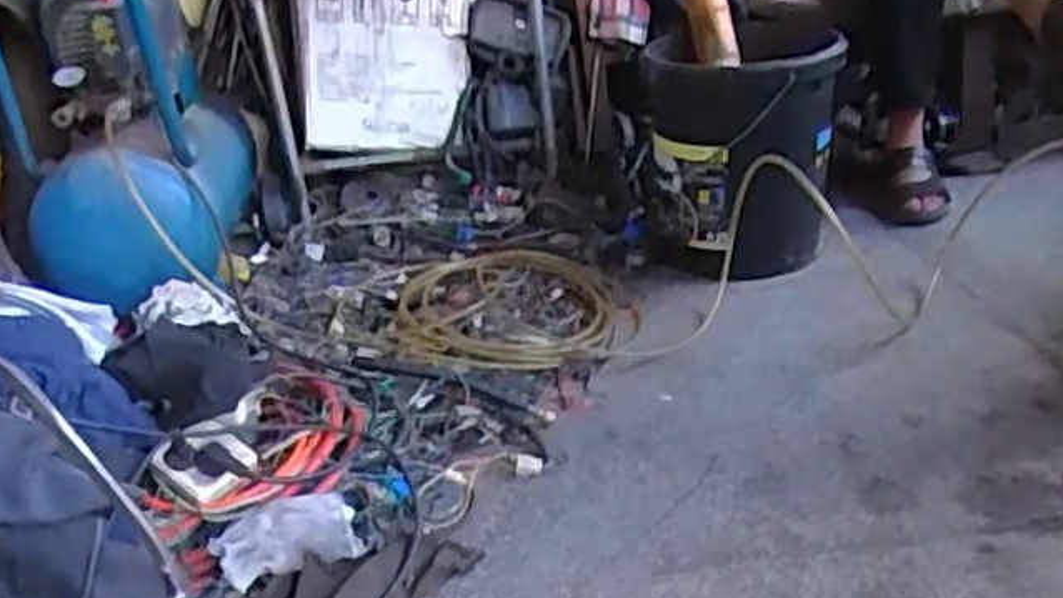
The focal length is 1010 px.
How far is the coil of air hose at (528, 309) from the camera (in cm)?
156.1
